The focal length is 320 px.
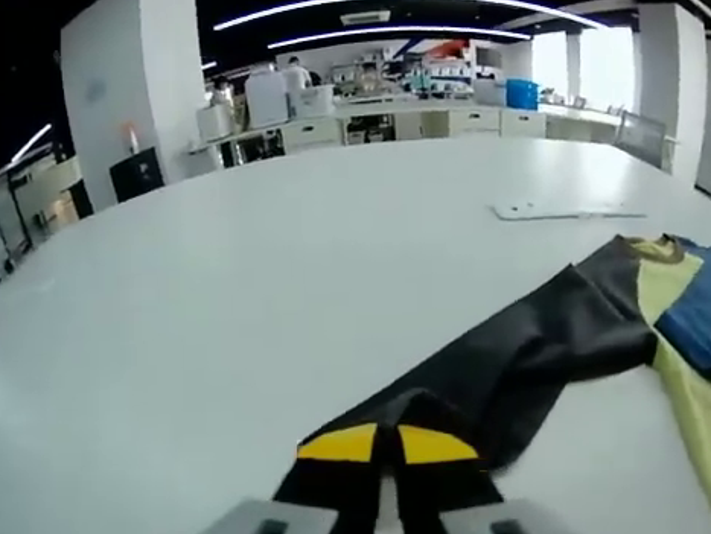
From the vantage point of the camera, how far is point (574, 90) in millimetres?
4213

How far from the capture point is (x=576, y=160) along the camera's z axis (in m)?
0.652

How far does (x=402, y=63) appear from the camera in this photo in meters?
5.298

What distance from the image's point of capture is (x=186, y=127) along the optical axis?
7.505 ft

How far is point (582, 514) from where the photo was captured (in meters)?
0.100

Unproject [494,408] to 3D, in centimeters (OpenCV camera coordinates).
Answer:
(7.9, 8.1, 16.0)

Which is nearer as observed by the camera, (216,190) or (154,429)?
(154,429)

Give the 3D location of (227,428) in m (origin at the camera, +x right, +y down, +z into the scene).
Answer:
(-0.093, 0.111, 0.195)

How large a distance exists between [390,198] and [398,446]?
0.446 m

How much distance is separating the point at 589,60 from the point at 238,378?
6555 millimetres

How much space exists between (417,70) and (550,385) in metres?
6.450

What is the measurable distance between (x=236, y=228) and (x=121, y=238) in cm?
39.9

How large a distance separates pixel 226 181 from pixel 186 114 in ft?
7.003

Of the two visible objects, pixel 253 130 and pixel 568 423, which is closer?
pixel 568 423

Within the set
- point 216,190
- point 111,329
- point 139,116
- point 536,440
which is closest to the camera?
point 536,440

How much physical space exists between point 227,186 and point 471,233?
640 mm

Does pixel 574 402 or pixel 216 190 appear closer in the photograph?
pixel 574 402

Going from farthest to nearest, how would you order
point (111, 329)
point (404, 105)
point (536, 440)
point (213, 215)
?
point (404, 105) > point (213, 215) > point (111, 329) > point (536, 440)

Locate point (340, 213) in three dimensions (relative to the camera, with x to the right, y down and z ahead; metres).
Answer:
(-0.024, -0.081, 0.487)

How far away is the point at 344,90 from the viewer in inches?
203.32

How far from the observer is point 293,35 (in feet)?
16.136

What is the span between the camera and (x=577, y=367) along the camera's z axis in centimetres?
17.9

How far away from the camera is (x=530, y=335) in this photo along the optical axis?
201 millimetres
